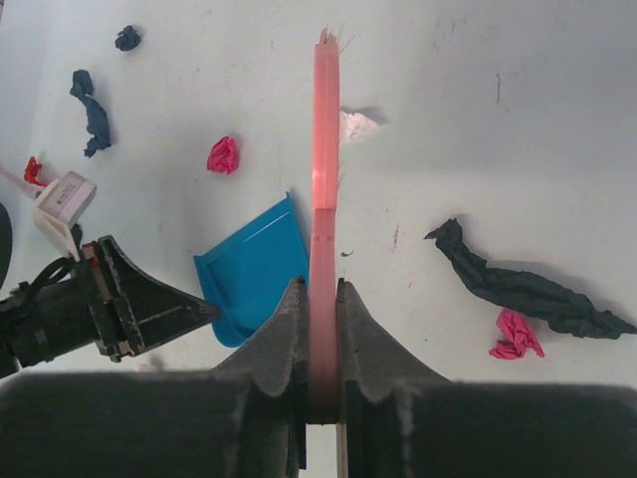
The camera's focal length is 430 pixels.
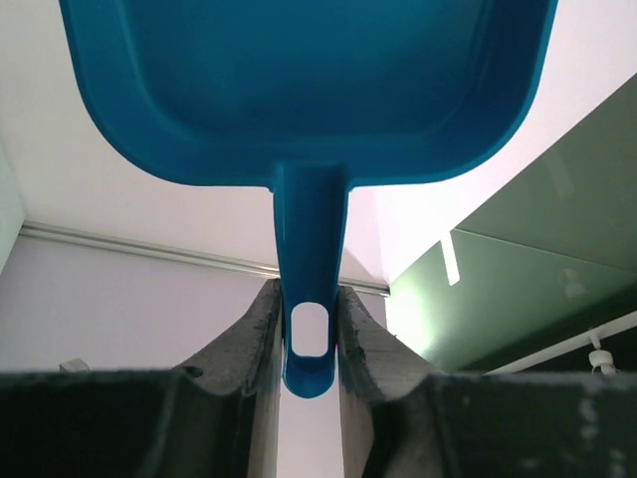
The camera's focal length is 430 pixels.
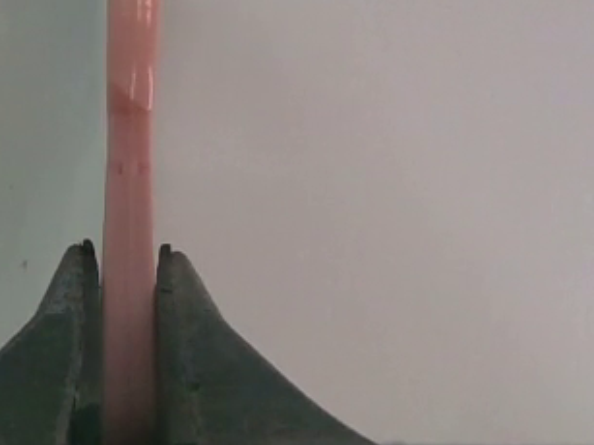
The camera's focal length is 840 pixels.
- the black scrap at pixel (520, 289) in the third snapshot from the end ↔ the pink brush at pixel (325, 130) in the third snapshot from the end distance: 209 mm
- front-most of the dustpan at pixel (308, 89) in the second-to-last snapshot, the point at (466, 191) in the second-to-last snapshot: the dustpan at pixel (308, 89) in the second-to-last snapshot
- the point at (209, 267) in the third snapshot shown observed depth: 395 mm
